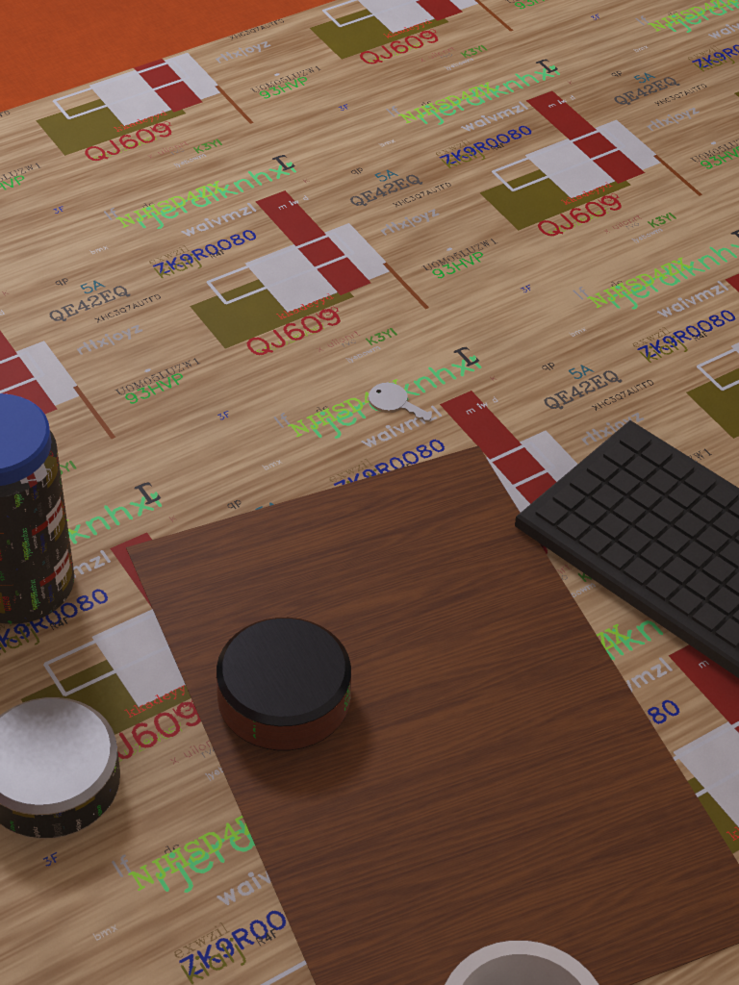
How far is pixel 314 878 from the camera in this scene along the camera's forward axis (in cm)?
114.1

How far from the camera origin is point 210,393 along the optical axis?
1415 millimetres

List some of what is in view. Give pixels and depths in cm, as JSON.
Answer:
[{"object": "can", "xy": [55, 768], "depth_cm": 114.9}]

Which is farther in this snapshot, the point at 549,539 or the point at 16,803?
the point at 549,539

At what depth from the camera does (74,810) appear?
113.8 cm

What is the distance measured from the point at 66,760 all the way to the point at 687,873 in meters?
0.379

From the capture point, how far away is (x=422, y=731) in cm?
121.5

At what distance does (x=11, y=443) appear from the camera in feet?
3.838

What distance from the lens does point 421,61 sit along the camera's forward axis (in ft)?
5.584

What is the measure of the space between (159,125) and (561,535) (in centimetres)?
56.0

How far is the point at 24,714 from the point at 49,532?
118mm

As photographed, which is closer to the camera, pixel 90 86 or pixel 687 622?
pixel 687 622

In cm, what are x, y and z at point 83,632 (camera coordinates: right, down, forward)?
(-18.8, 9.2, 126.2)

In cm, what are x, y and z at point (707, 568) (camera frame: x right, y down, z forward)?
(22.8, 5.1, 129.0)

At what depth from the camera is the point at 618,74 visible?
169.6cm

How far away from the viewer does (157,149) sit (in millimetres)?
1607

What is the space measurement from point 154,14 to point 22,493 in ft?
7.186

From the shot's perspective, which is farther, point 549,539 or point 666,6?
point 666,6
